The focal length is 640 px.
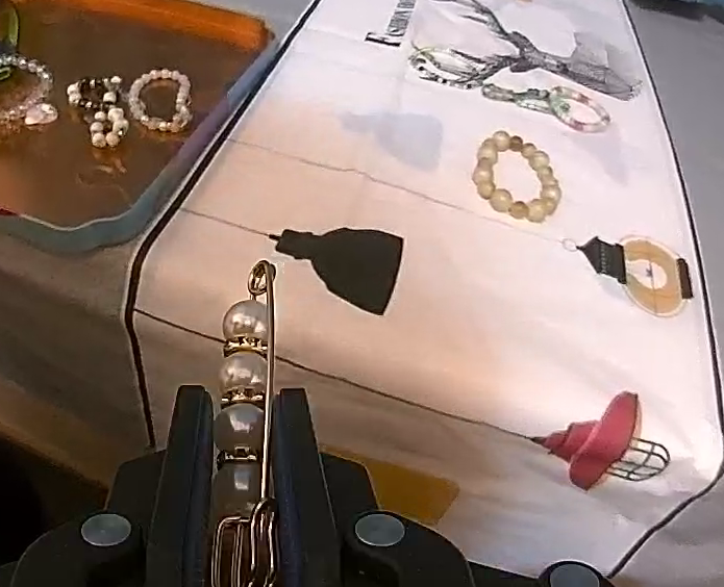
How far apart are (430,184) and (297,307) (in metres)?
0.13

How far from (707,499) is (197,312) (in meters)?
0.29

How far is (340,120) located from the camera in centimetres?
40.4

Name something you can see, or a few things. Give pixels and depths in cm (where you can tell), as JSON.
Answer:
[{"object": "gold pearl brooch pin", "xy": [243, 353], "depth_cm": 13.4}, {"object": "cream bead bracelet", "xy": [517, 176]}, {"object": "green bracelet", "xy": [548, 98]}, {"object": "white runner", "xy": [548, 342], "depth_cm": 32.3}]

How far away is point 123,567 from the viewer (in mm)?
70

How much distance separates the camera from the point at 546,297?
0.34m

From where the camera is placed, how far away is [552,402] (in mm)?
301

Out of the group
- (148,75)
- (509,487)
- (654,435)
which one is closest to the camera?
(654,435)

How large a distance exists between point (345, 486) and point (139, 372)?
11.63 inches

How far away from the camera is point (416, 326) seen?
1.027ft

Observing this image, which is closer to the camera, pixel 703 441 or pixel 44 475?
pixel 703 441

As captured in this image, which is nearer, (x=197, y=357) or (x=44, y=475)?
(x=197, y=357)

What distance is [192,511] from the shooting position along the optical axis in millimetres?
79

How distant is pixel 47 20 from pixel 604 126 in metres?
0.45

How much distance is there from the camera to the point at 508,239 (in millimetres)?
364

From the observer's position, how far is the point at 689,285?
1.218 ft

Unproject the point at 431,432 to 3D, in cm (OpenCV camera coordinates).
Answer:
(3.6, 6.9, 31.7)

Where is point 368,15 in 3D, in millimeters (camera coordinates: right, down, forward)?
(12, -236, 513)
